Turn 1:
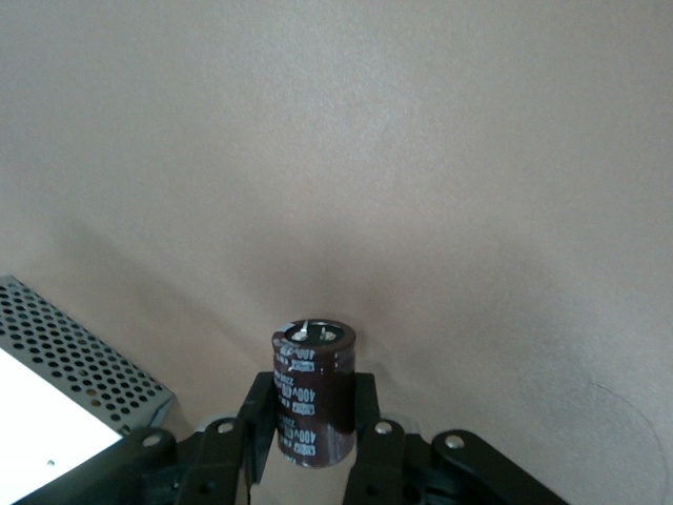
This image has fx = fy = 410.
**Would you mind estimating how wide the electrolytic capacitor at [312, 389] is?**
about 28 millimeters

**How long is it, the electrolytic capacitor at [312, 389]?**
about 52 millimeters

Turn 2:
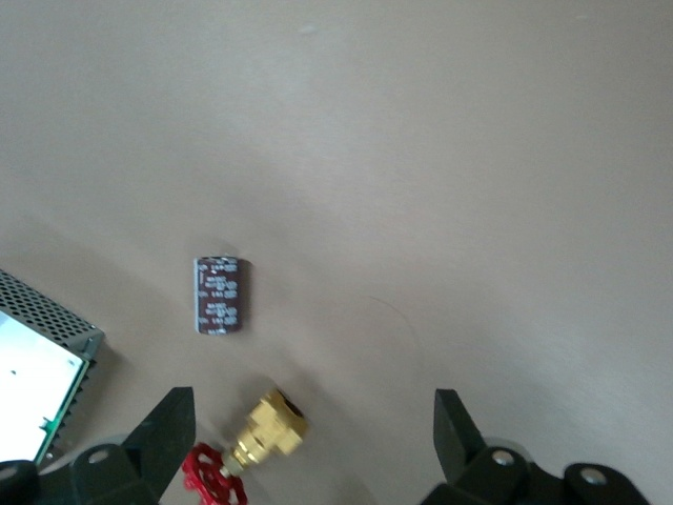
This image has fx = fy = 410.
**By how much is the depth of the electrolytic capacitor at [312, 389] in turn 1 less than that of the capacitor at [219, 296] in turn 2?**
112 millimeters

